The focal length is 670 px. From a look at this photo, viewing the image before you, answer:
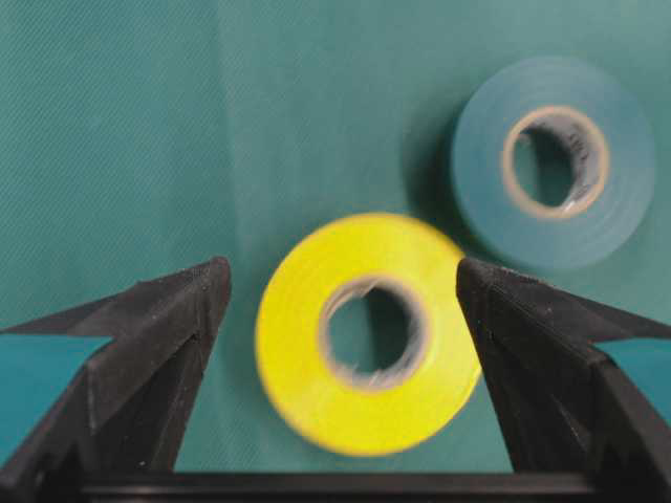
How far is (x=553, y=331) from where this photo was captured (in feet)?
0.357

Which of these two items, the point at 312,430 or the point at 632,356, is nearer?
the point at 632,356

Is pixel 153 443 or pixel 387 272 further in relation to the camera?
pixel 387 272

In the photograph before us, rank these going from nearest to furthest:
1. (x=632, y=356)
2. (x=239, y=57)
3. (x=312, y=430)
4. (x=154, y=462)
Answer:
1. (x=632, y=356)
2. (x=154, y=462)
3. (x=312, y=430)
4. (x=239, y=57)

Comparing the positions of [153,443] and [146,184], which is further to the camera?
[146,184]

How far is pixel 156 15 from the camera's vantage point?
22.7 centimetres

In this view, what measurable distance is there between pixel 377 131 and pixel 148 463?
146 mm

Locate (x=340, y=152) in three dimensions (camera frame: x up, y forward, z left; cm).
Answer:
(3.3, 23.1, -0.6)

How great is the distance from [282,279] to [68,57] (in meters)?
0.104

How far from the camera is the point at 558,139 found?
0.790 feet

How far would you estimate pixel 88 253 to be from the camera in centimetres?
21.9

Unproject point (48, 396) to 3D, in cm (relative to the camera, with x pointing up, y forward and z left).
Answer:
(-2.0, 9.1, 3.7)

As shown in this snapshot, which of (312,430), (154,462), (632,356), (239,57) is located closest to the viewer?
(632,356)

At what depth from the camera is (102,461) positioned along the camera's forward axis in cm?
10.1

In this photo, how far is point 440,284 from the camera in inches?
8.40

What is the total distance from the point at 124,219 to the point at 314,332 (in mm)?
74

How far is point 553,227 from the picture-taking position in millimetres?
220

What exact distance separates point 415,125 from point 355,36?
0.038 m

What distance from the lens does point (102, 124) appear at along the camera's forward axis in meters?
0.222

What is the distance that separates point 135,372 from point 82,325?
1.3 centimetres

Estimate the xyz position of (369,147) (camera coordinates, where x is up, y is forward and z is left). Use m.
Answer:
(0.035, 0.233, -0.016)

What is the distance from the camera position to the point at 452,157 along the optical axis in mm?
219

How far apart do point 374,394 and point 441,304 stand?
3.6 centimetres
